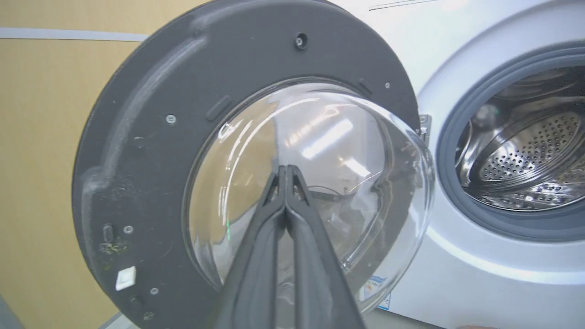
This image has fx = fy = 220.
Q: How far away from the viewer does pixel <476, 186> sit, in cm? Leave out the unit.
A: 70.2
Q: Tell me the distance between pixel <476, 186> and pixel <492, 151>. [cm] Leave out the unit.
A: 12.0
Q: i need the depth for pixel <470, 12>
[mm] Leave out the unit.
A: 315
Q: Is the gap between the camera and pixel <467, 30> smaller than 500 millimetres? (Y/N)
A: Y
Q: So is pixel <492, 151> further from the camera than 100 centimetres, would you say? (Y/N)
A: N
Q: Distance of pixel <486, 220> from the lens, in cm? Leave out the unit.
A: 41.6
